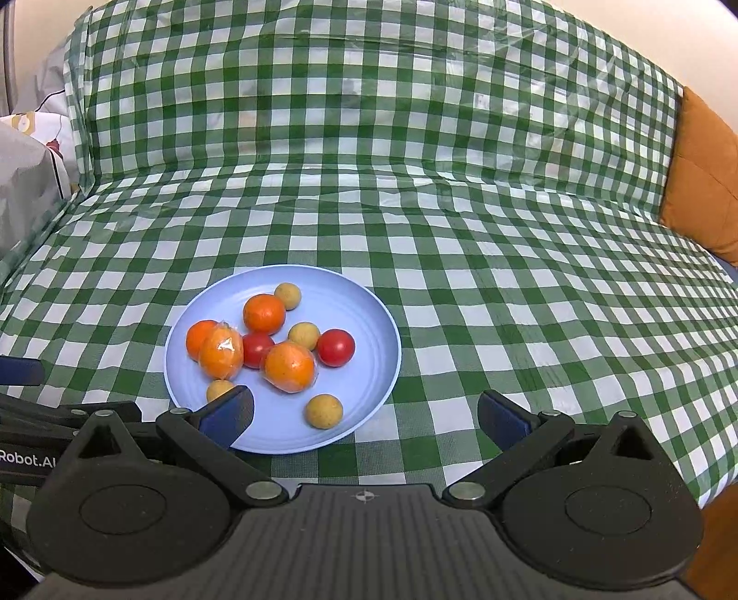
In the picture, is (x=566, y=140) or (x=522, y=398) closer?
(x=522, y=398)

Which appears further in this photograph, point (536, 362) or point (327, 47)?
point (327, 47)

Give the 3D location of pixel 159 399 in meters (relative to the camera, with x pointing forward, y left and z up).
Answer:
(0.245, 0.172, -0.076)

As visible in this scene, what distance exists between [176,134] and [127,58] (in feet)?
0.69

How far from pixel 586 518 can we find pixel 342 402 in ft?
0.76

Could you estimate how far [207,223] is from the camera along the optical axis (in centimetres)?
43.1

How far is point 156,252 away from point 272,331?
0.756ft

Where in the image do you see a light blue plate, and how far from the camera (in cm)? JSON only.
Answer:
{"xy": [364, 318], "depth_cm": 32.2}

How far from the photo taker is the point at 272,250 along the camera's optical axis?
401 mm

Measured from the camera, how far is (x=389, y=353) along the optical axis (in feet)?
0.94

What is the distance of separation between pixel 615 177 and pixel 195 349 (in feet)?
2.96

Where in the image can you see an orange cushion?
(705, 175)

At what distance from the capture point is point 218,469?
0.06 meters

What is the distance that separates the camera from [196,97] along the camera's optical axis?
1.592 ft

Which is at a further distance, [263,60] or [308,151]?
[308,151]

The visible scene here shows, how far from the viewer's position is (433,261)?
1.373ft

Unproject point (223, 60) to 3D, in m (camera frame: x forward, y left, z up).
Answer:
(0.449, 0.248, 0.435)

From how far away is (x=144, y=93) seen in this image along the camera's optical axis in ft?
1.48

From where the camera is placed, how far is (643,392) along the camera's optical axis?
0.929ft

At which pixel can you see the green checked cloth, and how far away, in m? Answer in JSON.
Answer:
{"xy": [507, 230], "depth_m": 0.494}
